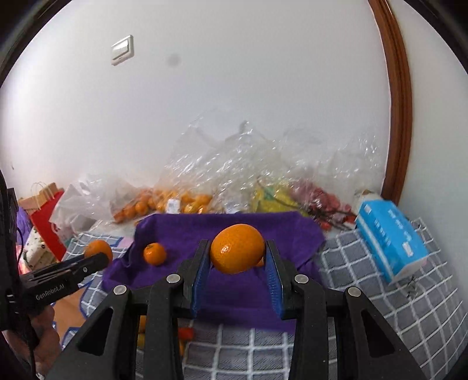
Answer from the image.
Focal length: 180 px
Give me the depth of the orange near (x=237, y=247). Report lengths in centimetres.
Approximately 10.2 centimetres.
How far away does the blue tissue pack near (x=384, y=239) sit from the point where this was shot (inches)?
Its depth is about 8.5 inches.
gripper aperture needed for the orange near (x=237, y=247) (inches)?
1.4 inches
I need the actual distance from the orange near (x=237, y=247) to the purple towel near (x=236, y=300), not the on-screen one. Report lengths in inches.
~6.9 inches
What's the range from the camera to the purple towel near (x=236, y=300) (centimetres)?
Looks like 23.3 centimetres.
